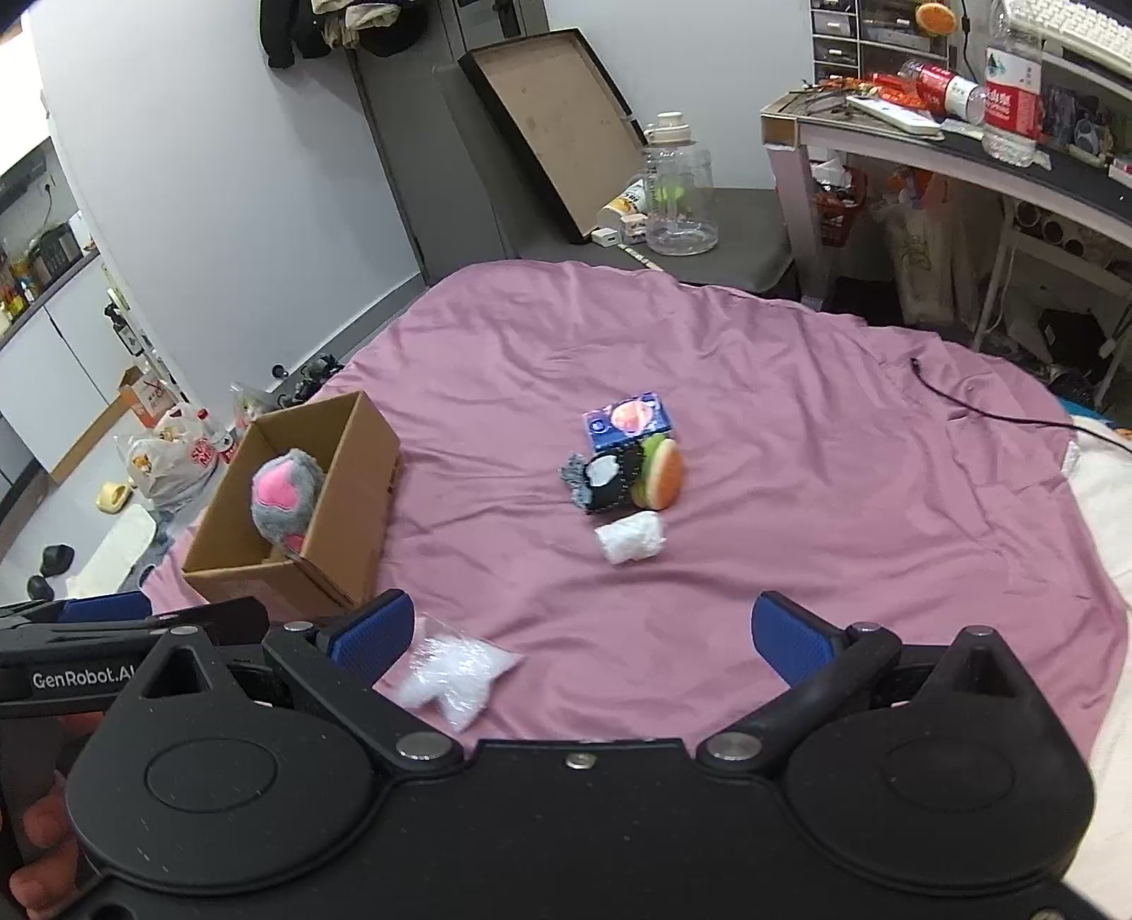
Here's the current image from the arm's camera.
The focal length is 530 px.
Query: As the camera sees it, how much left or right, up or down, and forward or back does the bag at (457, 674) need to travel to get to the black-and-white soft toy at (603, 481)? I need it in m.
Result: right: 0.101 / up: 0.128 / forward: 0.078
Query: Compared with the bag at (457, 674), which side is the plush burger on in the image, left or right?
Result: right
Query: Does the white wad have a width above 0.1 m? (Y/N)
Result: N
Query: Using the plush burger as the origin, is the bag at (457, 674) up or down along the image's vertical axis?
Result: down
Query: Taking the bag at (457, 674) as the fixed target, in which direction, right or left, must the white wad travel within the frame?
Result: left
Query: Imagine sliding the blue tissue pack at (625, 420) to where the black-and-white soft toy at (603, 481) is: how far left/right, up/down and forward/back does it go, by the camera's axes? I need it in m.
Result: left: 0.023 / down: 0.053 / back: 0.066
